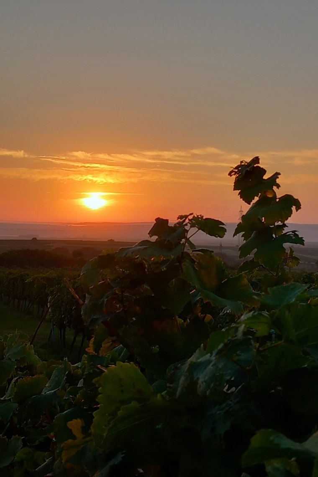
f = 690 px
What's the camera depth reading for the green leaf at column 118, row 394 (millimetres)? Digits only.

1046

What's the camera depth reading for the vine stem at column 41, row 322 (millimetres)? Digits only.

1674

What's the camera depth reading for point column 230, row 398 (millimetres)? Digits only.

1034

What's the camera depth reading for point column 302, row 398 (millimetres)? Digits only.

1011

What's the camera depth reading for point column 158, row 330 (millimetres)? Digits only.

1261

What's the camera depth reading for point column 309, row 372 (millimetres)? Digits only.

1031

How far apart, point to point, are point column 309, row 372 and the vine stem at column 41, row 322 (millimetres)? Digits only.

822

